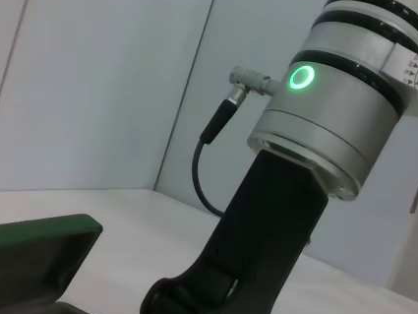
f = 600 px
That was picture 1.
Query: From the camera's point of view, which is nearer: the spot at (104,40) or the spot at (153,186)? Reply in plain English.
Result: Depth-wise, of the spot at (104,40) and the spot at (153,186), the nearer is the spot at (104,40).
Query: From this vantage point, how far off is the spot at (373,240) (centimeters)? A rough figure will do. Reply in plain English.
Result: The distance from the camera to the spot at (373,240) comes out to 86 centimeters.
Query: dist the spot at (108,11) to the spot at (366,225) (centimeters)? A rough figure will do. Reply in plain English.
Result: Measured in 3D, the distance from the spot at (108,11) to the spot at (366,225) is 46 centimeters.
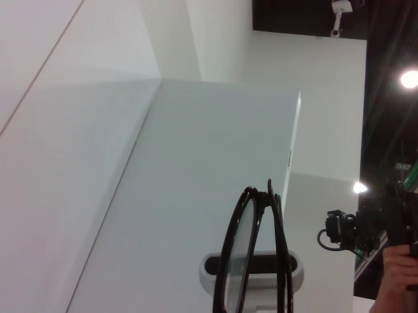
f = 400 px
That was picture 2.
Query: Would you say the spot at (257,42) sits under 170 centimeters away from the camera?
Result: Nope.
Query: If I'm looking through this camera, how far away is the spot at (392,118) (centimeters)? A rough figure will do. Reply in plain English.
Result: Relative to the camera, the spot at (392,118) sits at a depth of 414 centimeters.
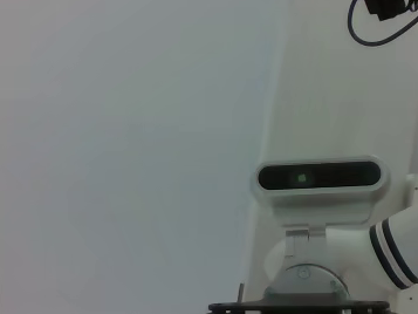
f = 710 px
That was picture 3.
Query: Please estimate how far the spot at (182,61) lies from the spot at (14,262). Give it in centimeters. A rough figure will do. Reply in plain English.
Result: As the crow flies, the spot at (182,61) to the spot at (14,262) is 31 centimeters.
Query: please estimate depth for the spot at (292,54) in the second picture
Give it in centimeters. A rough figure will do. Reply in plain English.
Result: The estimated depth of the spot at (292,54) in the second picture from the camera is 259 centimeters.
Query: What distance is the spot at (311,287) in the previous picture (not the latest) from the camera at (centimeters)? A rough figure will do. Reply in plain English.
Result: Measured from the camera, the spot at (311,287) in the previous picture (not the latest) is 170 centimeters away.
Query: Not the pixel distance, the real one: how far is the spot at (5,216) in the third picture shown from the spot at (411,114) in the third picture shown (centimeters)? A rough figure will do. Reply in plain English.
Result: Going straight from the spot at (5,216) in the third picture shown to the spot at (411,114) in the third picture shown covers 117 centimeters.
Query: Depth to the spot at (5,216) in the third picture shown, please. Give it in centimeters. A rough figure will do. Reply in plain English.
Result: The distance from the camera to the spot at (5,216) in the third picture shown is 87 centimeters.
